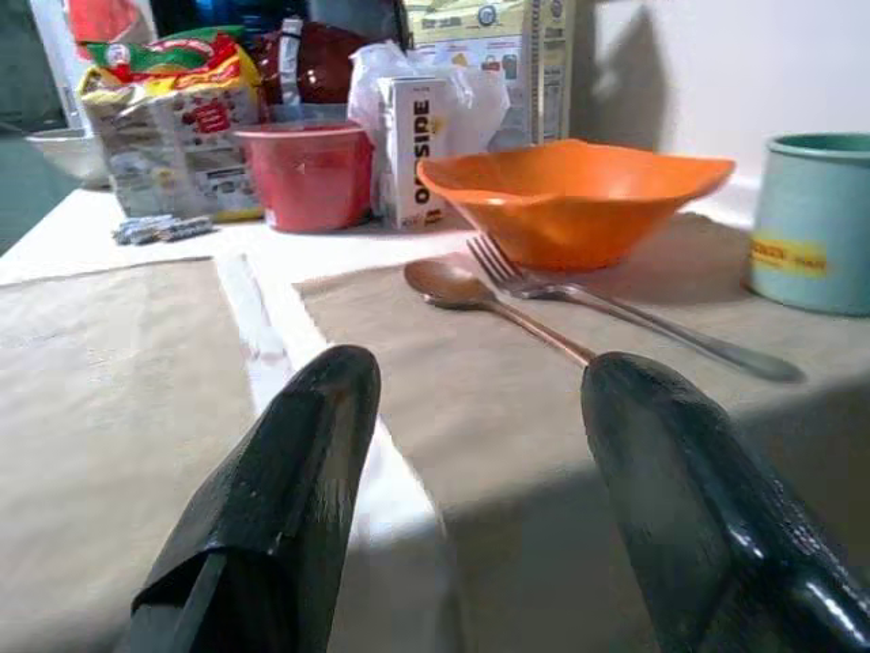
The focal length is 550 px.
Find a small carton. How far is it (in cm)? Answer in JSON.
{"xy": [412, 101], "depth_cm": 40.2}
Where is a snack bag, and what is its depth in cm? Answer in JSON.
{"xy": [167, 101], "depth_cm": 44.7}
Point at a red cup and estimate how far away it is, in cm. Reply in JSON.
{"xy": [313, 169], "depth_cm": 42.0}
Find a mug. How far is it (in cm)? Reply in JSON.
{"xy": [810, 238], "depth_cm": 26.0}
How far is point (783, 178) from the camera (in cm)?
26.5
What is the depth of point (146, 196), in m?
0.476
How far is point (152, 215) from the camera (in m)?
0.483
